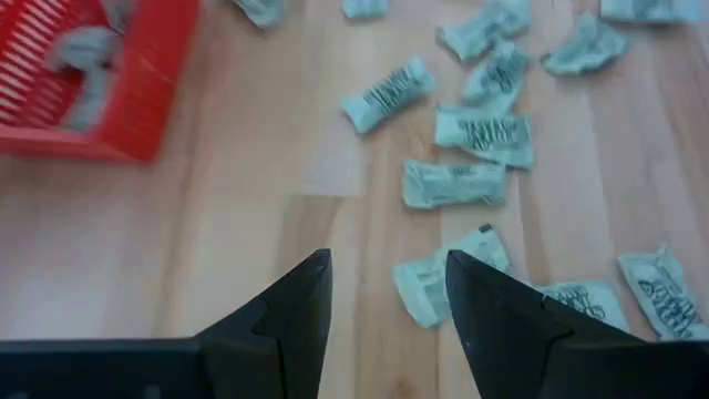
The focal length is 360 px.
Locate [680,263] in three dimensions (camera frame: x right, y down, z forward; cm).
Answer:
(16.4, 3.1, 18.0)

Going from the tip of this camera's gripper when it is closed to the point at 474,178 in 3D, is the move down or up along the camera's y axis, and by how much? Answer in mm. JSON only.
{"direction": "up", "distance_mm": 32}

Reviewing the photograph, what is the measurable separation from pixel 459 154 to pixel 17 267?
24.7 cm

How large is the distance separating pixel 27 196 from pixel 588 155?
1.044ft

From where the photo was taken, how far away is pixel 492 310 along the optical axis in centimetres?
7.8

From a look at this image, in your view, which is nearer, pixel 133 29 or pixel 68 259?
pixel 133 29

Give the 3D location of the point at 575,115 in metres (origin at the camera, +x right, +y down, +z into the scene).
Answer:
(0.127, -0.051, 0.207)

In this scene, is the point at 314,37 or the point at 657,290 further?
the point at 314,37

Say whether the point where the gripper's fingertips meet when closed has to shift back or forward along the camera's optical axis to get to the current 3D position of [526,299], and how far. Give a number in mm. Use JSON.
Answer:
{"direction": "back", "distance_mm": 37}

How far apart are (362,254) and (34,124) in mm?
210

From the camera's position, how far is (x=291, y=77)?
222 millimetres

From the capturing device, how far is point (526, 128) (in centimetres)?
20.1

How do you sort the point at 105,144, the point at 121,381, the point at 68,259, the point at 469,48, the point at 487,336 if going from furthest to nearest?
the point at 469,48
the point at 68,259
the point at 105,144
the point at 487,336
the point at 121,381

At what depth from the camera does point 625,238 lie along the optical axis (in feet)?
0.607

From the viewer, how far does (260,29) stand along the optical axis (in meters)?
0.234

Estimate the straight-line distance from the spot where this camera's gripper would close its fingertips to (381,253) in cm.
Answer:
7.8

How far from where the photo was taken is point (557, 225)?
0.618 ft

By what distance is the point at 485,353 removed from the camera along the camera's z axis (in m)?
0.081

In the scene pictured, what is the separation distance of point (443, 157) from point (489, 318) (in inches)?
5.30

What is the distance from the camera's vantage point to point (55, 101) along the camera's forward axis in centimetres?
21.7

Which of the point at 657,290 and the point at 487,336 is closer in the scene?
the point at 487,336

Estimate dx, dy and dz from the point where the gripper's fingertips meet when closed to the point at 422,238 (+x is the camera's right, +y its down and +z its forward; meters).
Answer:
(0.024, 0.000, 0.079)

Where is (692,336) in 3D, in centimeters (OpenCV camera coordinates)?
(15.7, 6.3, 16.7)

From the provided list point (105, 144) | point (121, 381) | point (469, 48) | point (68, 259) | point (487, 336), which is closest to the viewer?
point (121, 381)

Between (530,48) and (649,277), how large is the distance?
147 mm

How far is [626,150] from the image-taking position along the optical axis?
20.0 centimetres

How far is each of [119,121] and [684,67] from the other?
31.5 centimetres
